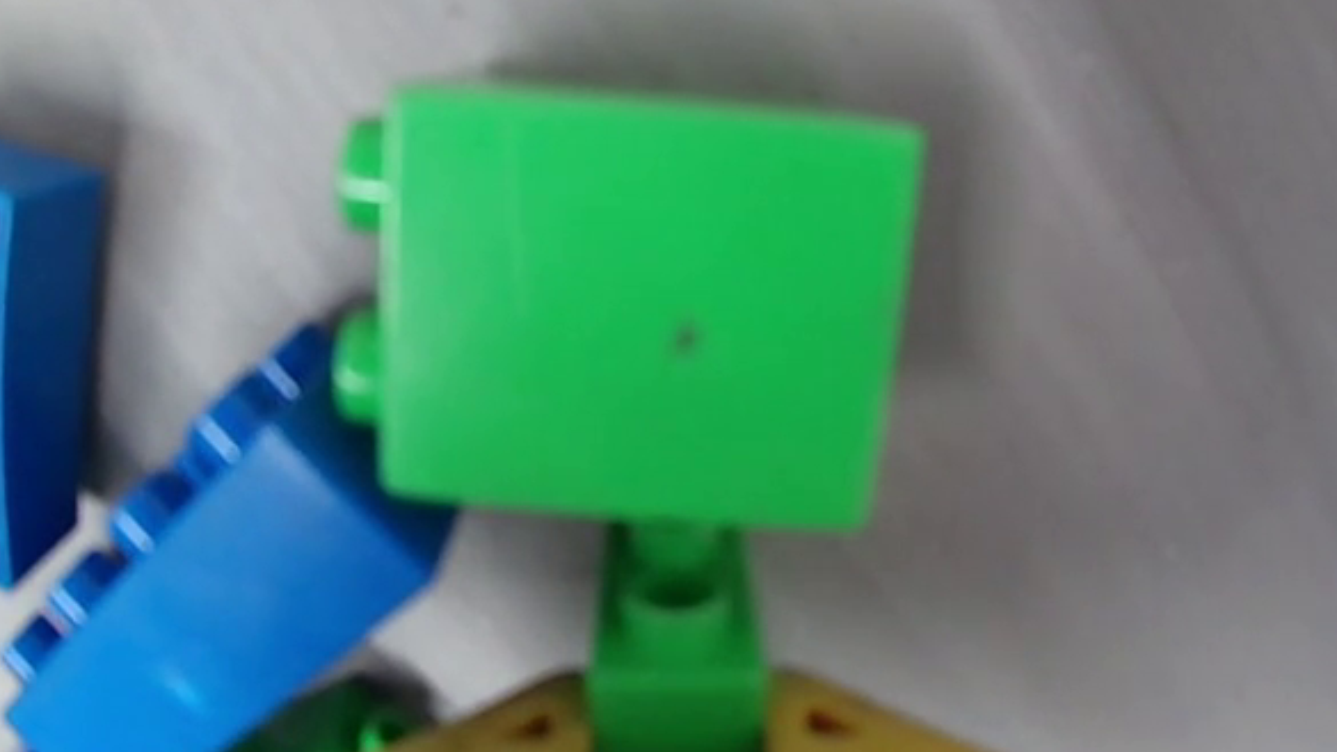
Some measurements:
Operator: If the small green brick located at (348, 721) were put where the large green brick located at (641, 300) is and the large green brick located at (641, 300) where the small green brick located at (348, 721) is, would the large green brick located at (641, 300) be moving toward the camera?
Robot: No
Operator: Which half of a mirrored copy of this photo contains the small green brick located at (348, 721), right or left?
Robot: Right
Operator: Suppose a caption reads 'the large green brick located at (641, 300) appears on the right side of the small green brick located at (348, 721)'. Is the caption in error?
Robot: No
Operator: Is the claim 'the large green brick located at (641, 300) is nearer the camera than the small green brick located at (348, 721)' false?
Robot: No
